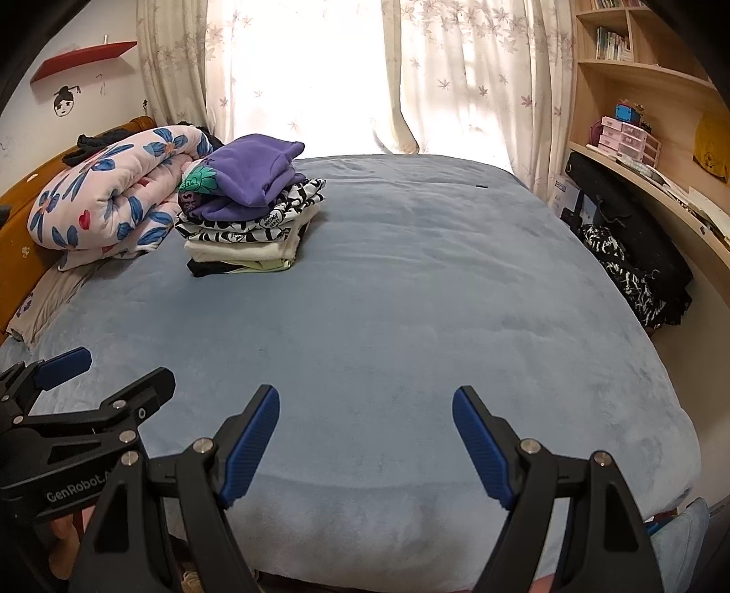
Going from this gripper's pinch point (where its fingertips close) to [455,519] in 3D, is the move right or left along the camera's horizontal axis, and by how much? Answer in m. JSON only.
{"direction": "right", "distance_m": 0.093}

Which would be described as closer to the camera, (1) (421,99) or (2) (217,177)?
(2) (217,177)

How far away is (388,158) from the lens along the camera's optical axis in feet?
3.79

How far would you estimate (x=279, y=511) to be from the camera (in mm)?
233

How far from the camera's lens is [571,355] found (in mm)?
378

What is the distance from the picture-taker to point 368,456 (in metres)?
0.29

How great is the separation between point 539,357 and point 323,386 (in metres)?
0.34

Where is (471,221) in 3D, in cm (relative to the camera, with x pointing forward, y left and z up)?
(70.6, -29.2, 25.7)

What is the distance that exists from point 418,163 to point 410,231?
25.00 inches

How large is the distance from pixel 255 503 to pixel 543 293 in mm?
601

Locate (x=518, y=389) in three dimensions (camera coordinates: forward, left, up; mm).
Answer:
(340, -212, -106)

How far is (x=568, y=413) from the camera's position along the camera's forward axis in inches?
11.91

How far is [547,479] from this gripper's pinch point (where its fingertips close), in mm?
89

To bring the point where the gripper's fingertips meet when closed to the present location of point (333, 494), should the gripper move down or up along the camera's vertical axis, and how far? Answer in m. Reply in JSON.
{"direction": "down", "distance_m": 0.155}

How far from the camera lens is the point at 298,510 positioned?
235 millimetres

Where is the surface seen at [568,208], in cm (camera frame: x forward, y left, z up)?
(103.7, -99.4, 51.8)

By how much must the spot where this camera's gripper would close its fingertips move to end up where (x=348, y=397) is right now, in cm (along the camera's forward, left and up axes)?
(21.6, 2.4, -7.0)

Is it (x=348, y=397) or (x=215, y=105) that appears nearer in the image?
(x=348, y=397)

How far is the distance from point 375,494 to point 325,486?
54 mm

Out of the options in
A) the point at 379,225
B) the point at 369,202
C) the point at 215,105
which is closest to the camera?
the point at 379,225

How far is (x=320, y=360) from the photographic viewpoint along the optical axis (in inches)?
15.44

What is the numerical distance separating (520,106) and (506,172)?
0.38 m

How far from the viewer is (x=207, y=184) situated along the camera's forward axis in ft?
1.45

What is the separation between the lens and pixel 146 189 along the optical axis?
63.3cm

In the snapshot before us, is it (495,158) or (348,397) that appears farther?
(495,158)

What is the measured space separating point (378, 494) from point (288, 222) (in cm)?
49.1

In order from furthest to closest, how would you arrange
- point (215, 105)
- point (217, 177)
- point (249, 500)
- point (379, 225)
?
point (215, 105) → point (379, 225) → point (217, 177) → point (249, 500)
